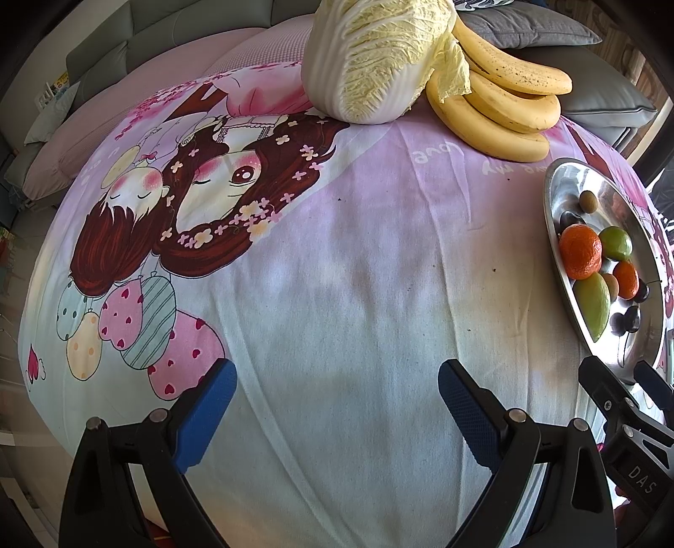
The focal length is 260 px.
How far into the scene is pixel <183, 334>, counting from the camera (centimetres)? Format: JSON
Answer: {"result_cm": 15.3}
Depth of pixel <182, 295> from the viewer (centimetres)? Format: JSON
Answer: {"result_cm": 16.3}
Is the gap between the camera and pixel <259, 315> smaller than 40cm? Format: JSON
Answer: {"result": true}
What is the distance between the camera and pixel <265, 278> (centimetres)? Format: JSON
Answer: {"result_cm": 16.4}
As seen in the photo, which lies farther from the camera: pixel <449, 341> or pixel <281, 147>? Format: JSON
Answer: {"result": "pixel <281, 147>"}
distance camera pixel <269, 186>
Use centimetres. Format: JSON
Answer: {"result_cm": 19.0}
What's the distance between pixel <183, 334> and pixel <281, 147> (centimetres)? Format: JSON
Answer: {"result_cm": 17.4}
